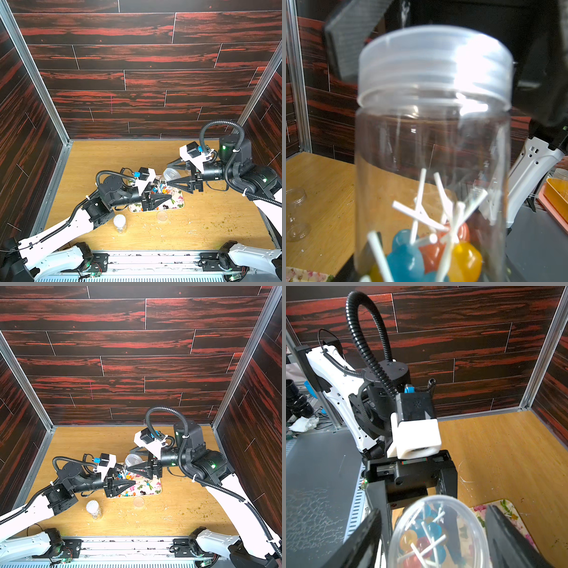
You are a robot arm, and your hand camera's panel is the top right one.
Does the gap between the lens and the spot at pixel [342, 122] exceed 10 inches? Yep.
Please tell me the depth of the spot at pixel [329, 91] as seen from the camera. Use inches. ~26.3 inches.
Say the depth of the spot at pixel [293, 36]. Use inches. ~23.8 inches.
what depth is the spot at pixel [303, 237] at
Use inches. ~16.3 inches.
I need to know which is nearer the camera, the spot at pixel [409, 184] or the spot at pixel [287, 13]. The spot at pixel [409, 184].
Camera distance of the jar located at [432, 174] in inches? ~2.4 inches.
